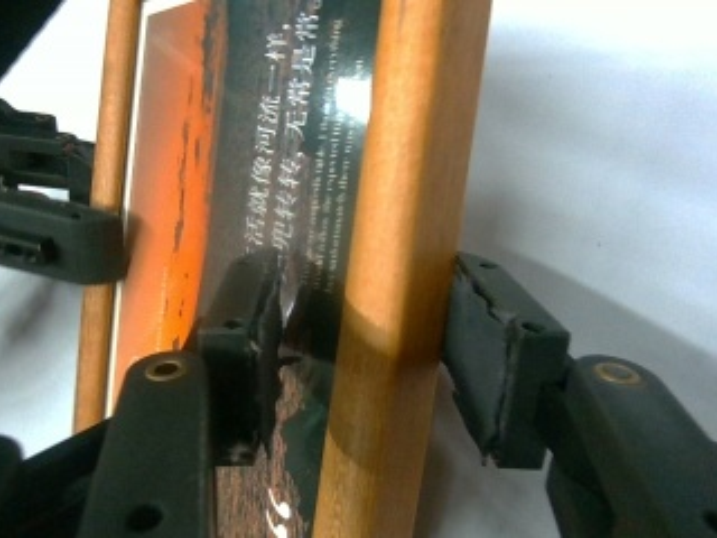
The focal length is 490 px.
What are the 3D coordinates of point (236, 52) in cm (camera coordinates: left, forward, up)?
(2.7, 10.6, 4.8)

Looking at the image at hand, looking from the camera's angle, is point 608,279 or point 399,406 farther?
point 608,279

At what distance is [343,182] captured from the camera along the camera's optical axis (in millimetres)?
86

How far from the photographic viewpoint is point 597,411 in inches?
2.54

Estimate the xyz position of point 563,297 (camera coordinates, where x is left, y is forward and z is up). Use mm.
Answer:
(-53, 131, -7)

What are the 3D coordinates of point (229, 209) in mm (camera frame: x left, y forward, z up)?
(29, 106, 13)

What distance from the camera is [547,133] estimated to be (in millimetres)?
151

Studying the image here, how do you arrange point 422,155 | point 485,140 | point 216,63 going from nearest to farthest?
point 422,155, point 216,63, point 485,140

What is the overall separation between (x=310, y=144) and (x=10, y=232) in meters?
0.103

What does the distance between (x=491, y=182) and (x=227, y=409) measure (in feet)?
0.364

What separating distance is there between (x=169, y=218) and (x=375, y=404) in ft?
0.260

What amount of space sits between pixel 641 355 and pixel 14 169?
0.703 ft

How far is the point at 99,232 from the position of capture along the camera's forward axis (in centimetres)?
12.4

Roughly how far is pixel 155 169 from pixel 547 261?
11.1 cm

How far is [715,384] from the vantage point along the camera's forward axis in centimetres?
11.1

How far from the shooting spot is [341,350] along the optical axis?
0.084 m

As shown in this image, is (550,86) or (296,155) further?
(550,86)

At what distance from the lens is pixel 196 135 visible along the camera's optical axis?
118 mm

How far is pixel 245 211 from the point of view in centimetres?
10.1

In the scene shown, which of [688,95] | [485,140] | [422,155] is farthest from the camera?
[485,140]

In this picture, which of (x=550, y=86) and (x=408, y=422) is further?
(x=550, y=86)

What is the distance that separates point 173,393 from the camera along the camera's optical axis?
63 mm

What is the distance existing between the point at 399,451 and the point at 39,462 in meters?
0.057
